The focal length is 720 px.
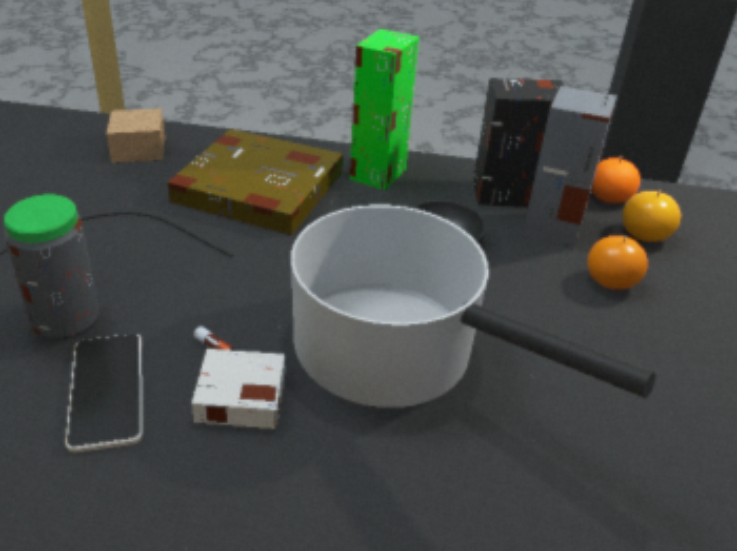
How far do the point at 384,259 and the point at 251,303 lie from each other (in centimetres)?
16.7

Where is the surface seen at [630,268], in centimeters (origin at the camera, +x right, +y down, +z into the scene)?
(30.1, -1.0, 87.6)

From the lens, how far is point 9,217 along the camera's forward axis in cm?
70.5

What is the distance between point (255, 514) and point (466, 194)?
59.4 cm

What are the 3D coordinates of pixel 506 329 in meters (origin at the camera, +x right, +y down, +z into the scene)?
(0.122, 0.047, 0.668)

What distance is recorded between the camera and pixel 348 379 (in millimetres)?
726

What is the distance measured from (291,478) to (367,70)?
1.827 feet

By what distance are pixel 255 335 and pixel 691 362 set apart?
47.1 cm

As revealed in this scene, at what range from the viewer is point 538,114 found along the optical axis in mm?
959

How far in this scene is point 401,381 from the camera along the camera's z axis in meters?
0.719

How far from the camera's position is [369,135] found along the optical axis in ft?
3.358

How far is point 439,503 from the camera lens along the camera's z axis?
66.1 centimetres

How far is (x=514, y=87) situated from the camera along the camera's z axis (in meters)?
0.974

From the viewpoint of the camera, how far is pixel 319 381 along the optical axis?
75.6cm

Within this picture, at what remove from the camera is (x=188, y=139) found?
1159 mm

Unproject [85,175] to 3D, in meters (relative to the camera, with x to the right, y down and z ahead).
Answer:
(-0.434, -0.152, 1.054)

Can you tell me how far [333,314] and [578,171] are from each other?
404mm
